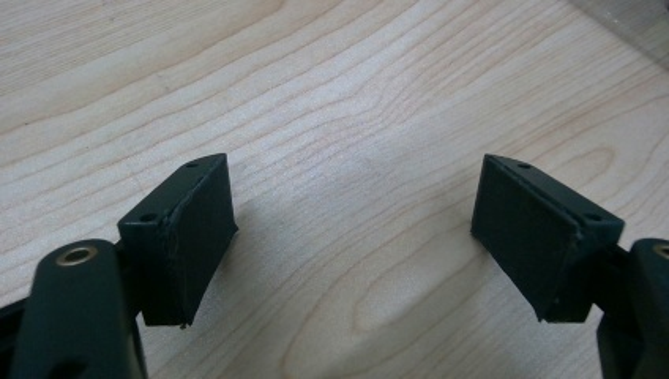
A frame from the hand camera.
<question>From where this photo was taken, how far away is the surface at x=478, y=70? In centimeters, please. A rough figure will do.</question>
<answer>Roughly 14 centimeters from the viewpoint.</answer>
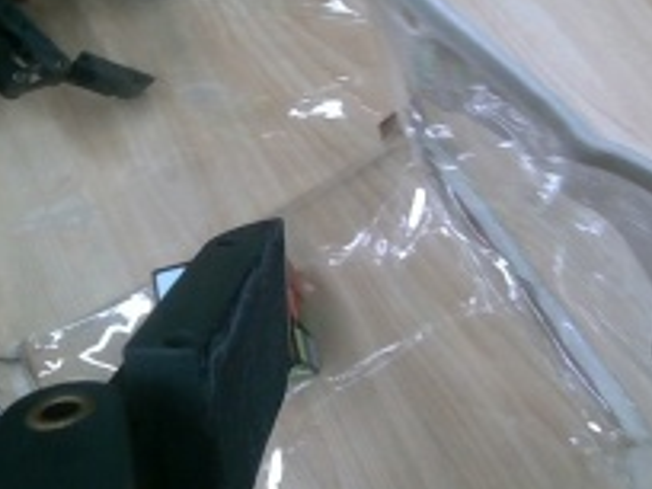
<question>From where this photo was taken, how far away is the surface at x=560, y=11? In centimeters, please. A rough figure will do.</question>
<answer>Roughly 38 centimeters from the viewpoint.</answer>
